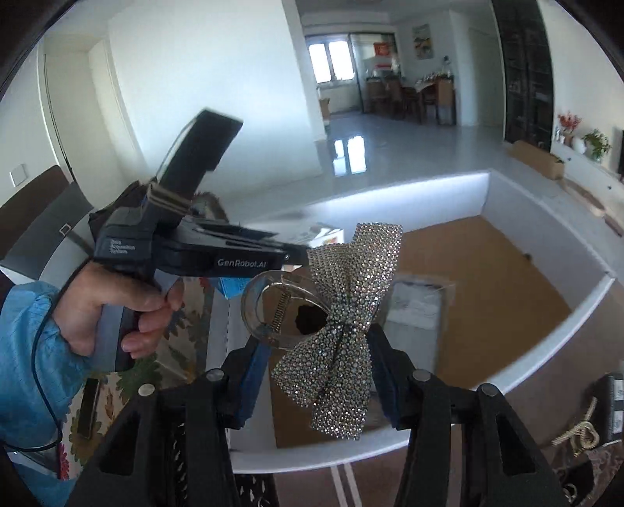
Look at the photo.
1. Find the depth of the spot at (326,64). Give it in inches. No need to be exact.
I'd say 130 in.
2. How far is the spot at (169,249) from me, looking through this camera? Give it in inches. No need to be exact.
About 5 in from the camera.
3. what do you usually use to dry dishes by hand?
a dish towel
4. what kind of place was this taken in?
inside a home
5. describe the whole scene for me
A black gripper holds a sparkly bow-shaped piece over a white-walled box with a brown bottom. On the left, a hand in a blue sleeve grips a dark handheld device marked GenRobot. Behind is a bright home interior with a shiny floor, a dining area and plants on a white cabinet.
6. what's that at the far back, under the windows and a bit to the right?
It's a dining table with wooden chairs around it.
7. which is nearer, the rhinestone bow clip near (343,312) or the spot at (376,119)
Should be the rhinestone bow clip near (343,312).
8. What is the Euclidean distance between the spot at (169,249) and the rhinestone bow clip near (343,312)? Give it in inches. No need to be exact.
Estimated: 4 in.
